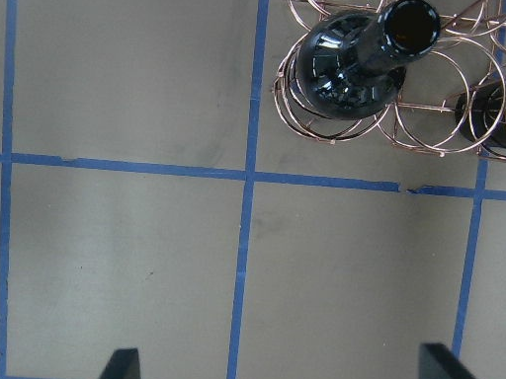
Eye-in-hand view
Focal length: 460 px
In gripper coordinates, the offset from the fingertips to the bottle located at <351, 61> is 50mm to the right, 121mm up and 114mm forward.
